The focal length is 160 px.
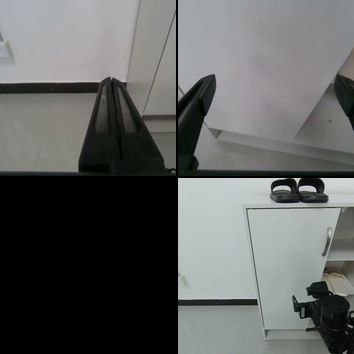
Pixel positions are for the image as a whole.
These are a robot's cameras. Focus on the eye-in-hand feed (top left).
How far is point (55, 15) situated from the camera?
1.965 ft

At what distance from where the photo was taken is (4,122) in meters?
0.732

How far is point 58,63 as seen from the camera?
0.726 m

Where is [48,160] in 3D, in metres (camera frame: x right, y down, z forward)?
(-0.154, 0.278, 0.618)

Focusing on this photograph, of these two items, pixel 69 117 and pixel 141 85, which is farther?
pixel 69 117

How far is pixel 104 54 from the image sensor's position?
2.282 feet

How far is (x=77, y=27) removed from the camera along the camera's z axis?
2.053 ft

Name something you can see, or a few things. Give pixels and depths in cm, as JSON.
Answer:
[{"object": "grey floor", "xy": [30, 137], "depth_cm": 68.3}]

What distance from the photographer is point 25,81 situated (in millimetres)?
789

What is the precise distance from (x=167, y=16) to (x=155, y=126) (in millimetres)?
471

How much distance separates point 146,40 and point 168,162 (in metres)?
0.469

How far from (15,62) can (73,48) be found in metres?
0.264

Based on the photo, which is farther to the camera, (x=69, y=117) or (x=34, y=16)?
(x=69, y=117)

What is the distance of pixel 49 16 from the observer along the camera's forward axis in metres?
0.602

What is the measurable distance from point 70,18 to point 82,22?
1.86 inches

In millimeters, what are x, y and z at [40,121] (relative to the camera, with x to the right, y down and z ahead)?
(-213, 153, 729)

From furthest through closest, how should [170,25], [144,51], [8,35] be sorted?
1. [8,35]
2. [144,51]
3. [170,25]

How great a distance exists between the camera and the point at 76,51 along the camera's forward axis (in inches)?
27.10
